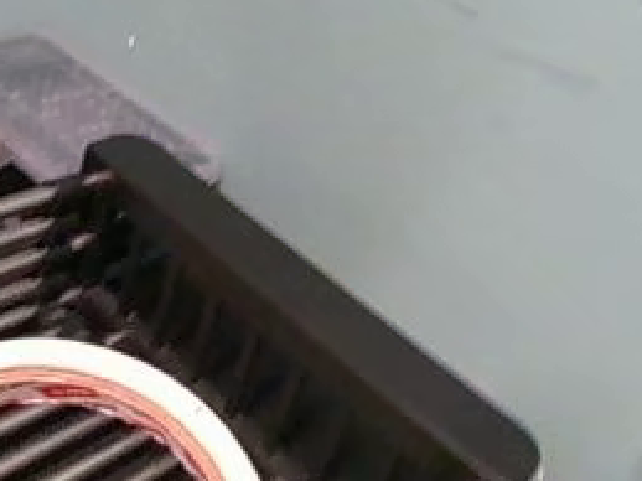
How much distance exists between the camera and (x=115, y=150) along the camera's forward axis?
0.403m

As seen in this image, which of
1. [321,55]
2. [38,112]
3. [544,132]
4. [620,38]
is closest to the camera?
[620,38]

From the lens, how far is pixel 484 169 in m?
0.408

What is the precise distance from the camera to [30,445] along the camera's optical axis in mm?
358

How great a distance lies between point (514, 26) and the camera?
0.381 m

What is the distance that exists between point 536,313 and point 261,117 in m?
0.163

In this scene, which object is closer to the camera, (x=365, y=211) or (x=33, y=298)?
(x=33, y=298)

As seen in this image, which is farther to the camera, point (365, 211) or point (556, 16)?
point (365, 211)

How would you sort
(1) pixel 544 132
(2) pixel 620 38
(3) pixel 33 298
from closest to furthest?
(2) pixel 620 38 → (1) pixel 544 132 → (3) pixel 33 298

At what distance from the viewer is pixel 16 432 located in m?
0.365

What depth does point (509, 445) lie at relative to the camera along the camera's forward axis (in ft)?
1.057

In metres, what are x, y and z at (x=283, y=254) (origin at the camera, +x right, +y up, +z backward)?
(-0.015, -0.005, -0.375)

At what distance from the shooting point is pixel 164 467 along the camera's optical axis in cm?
36.9

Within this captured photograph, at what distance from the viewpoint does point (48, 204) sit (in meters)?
0.384

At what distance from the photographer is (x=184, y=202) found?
0.386 m

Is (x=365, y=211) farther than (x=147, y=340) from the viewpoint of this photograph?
Yes

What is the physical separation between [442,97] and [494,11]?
0.140 ft

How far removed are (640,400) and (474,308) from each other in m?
0.076

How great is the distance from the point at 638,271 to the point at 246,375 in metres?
0.152

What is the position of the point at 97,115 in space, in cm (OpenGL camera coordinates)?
(-11.7, 6.6, -50.3)

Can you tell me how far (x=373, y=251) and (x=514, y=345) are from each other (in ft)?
0.256

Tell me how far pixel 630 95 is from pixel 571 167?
1.42 inches

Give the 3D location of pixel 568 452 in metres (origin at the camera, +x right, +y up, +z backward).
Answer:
(0.102, -0.088, -0.419)
